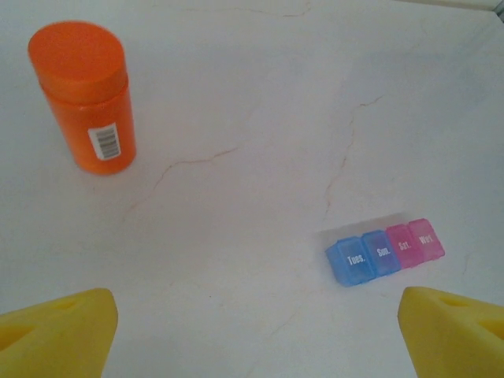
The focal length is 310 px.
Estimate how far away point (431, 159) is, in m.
0.383
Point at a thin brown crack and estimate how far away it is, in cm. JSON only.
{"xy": [339, 173], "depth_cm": 33.3}
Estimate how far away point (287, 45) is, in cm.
40.6
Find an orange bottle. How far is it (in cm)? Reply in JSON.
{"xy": [75, 55], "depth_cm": 17.6}
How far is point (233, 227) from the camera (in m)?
0.273
